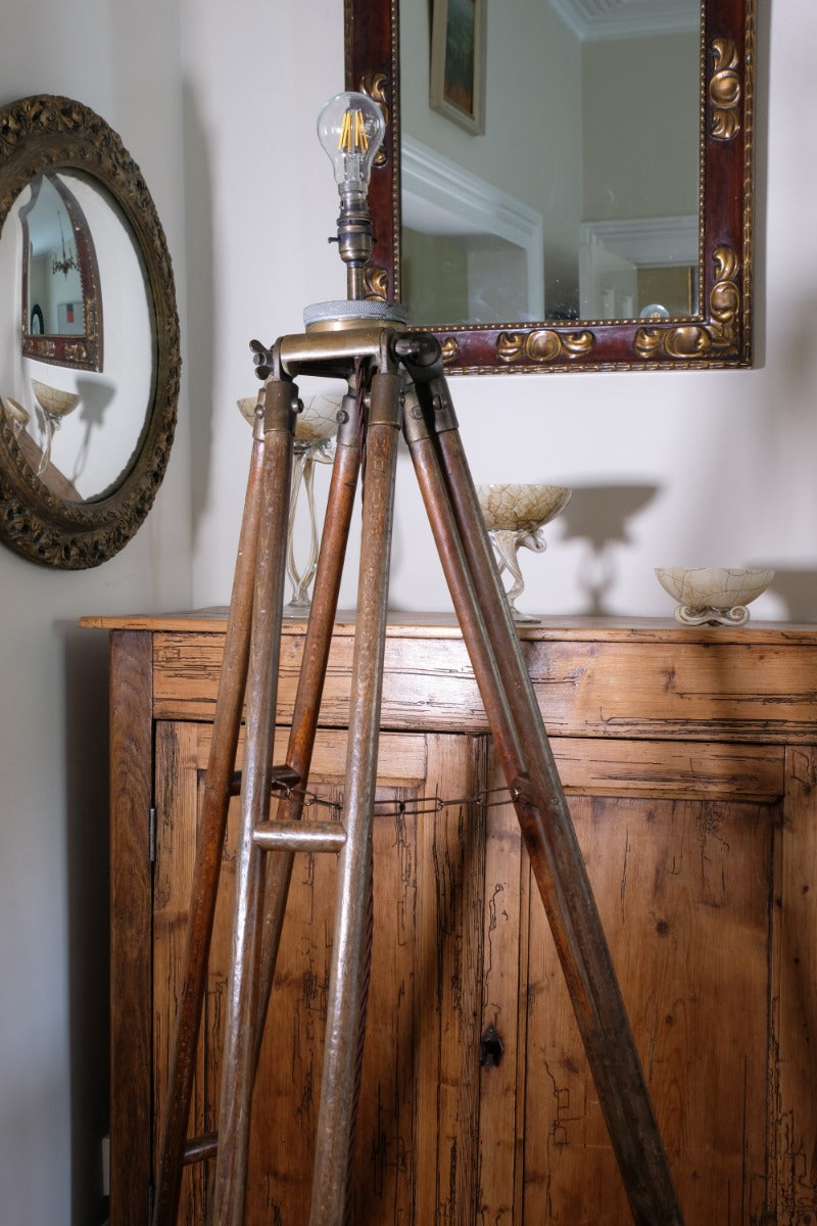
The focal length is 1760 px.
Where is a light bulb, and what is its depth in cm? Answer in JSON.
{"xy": [351, 139], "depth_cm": 174.6}
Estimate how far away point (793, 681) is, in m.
1.947
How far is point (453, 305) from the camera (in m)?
2.354
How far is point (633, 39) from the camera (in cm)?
225.6
